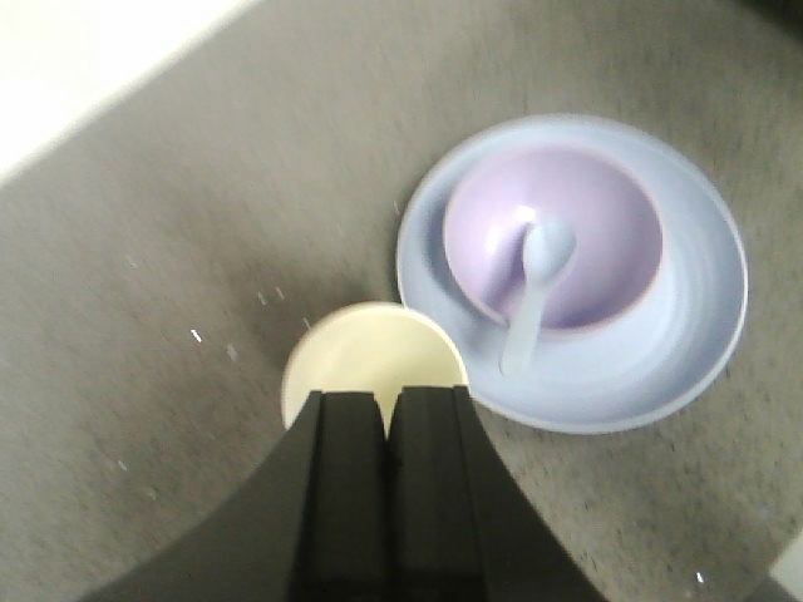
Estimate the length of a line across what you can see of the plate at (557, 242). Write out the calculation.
Real size ~ 22.9 cm
Edges: (478, 136), (680, 407)
Size in pixels = sqrt((680 - 478)**2 + (407 - 136)**2) = 338 px
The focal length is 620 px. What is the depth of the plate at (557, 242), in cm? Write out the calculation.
Distance from the camera = focal length * real size / size in pixels = 620 * 22.9 / 338 = 42.0 cm
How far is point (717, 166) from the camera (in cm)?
46.2
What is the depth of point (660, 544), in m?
0.361
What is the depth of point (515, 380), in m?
0.402
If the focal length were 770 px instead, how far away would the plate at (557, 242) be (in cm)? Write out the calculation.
Distance from the camera = focal length * real size / size in pixels = 770 * 22.9 / 338 = 52.2 cm
